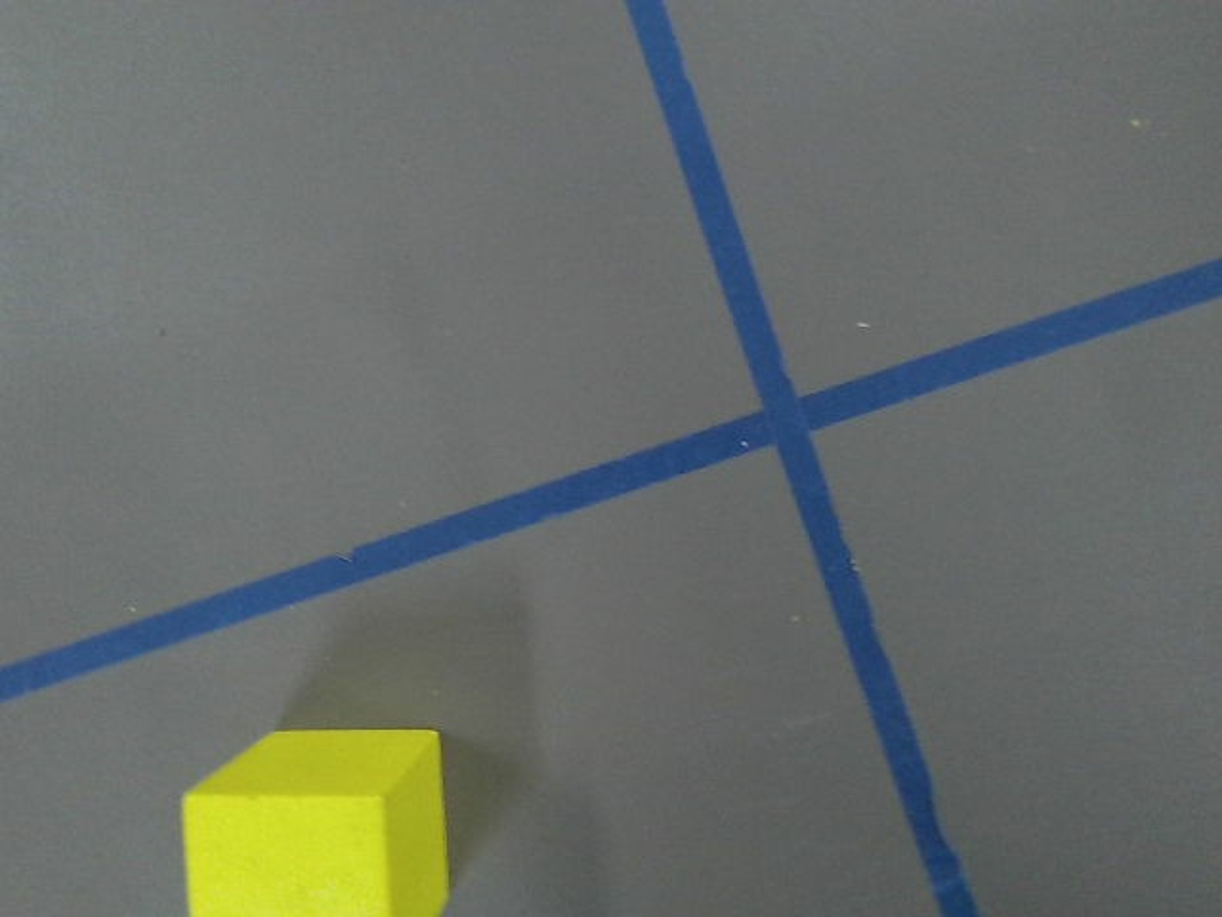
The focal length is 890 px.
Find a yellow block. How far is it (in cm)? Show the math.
Position in the image: (319, 822)
Endpoints: (184, 823), (443, 823)
Size in pixels = 443 − 184 = 259 px
True size ≈ 6.7 cm
Distance from the camera = focal length × true size / size in pixels = 890 × 6.7 / 259 = 23.0 cm
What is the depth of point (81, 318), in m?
0.26
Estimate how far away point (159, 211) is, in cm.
26.0
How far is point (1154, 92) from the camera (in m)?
0.24
